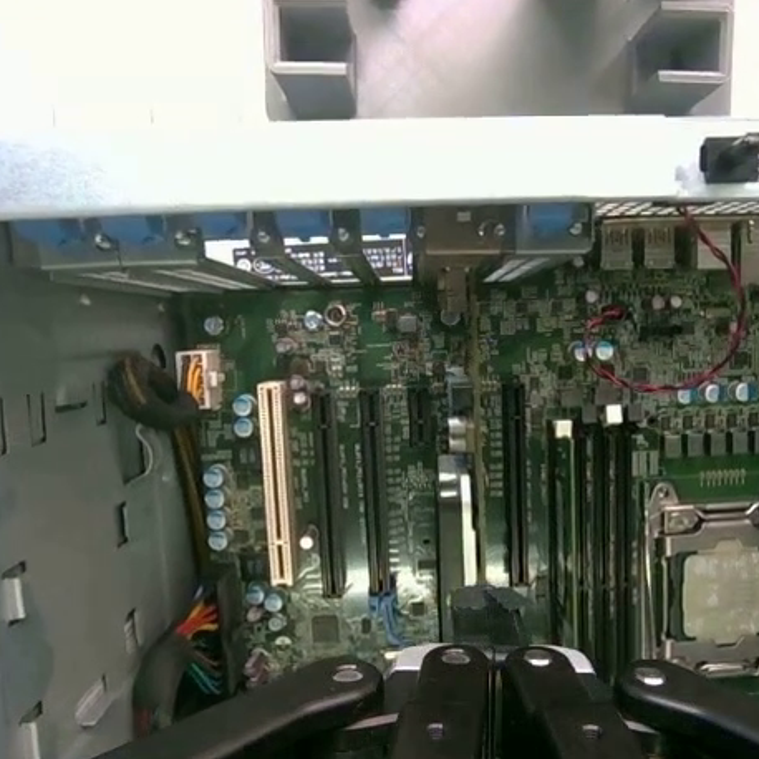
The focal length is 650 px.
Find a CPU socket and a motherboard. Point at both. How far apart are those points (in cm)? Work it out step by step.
CPU socket: at (723, 600), depth ≈ 29.4 cm
Motherboard: at (542, 443), depth ≈ 28.7 cm
Gap in the image plane ≈ 11.0 cm
Depth gap = 29.4 - 28.7 = 0.7 cm
Total distance = √(gap in the image plane² + depth gap²) = √(11.0² + 0.7²) = 11.0 cm
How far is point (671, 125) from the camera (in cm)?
13.1
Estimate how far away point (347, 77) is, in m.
0.254
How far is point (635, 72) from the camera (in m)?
0.282
